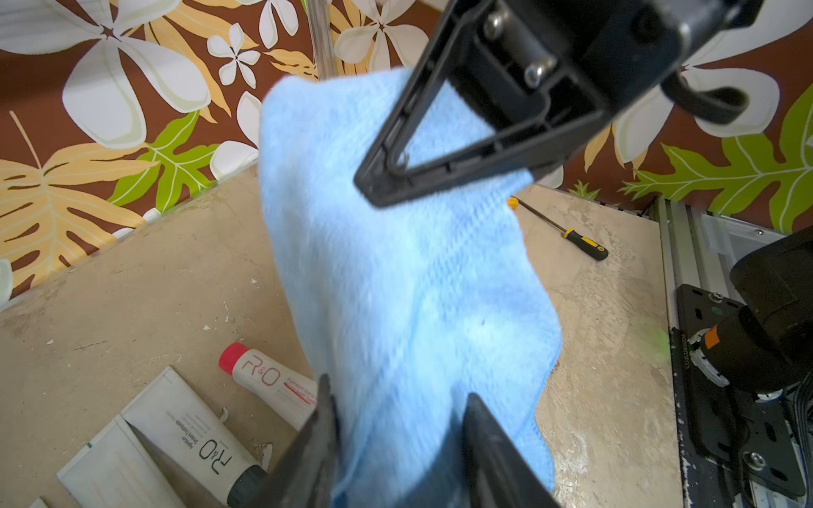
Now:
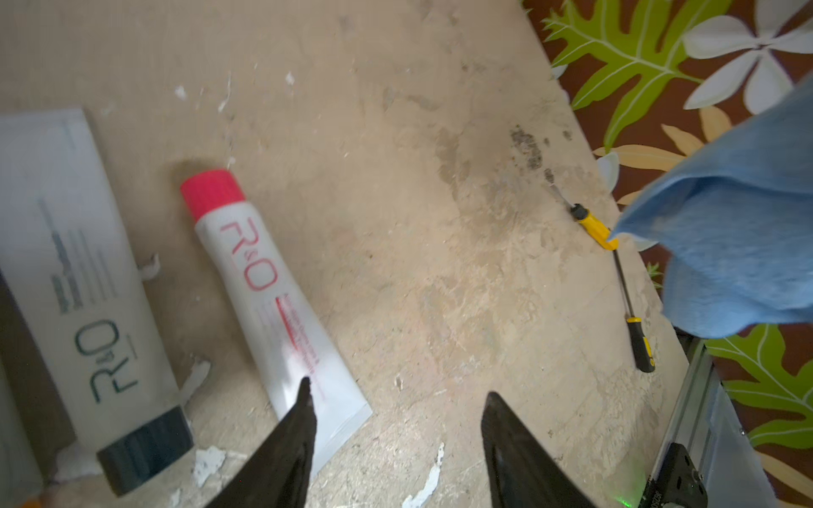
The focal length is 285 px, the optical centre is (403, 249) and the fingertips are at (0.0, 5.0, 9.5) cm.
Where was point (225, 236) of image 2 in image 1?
[245, 369]
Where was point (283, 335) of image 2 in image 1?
[294, 397]
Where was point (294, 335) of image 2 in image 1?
[299, 393]
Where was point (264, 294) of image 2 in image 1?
[276, 385]
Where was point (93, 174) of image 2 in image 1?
[183, 387]
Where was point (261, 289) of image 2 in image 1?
[274, 383]
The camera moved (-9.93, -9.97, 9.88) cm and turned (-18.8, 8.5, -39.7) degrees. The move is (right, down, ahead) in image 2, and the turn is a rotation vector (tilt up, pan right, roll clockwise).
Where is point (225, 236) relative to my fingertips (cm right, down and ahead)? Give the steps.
In image 1: (245, 369)
Lens distortion: small, but non-square pixels can throw off triangulation
Depth by eye: about 14.7 cm
Right of the camera = (x - centre x) * depth / focal length = (225 - 403) * 14.7 / 285 = -9.2 cm
Down from the camera = (y - centre y) * depth / focal length = (236 - 249) * 14.7 / 285 = -0.7 cm
Offset = (right, down, depth) - fingertips = (-9.2, -0.7, 14.7) - (0.0, 5.0, 9.5) = (-9.2, -5.7, 5.2) cm
Between the fingers? no
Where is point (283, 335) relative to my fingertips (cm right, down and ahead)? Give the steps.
In image 1: (294, 397)
Lens distortion: small
Corrected for the turn = (294, 397) rotated by (18.8, -8.5, 39.7) degrees = (212, 190)
Parallax in y = 190 - 335 = -145 px
Pixels from centre = 190 - 249 = -59 px
Depth = (focal length * move down - pixels from centre * move ahead) / parallax = (285 * (-9.97) - (-59) * 9.88) / (-145) = (-2841.45 - (-582.92)) / (-145) = -2258.53 / (-145) = 15.6 cm
Right of the camera: about -6.6 cm
Down from the camera: about 4.4 cm
Offset = (right, down, depth) - fingertips = (-6.6, 4.4, 15.6) - (0.0, 5.0, 9.5) = (-6.6, -0.6, 6.1) cm
Between the fingers? no
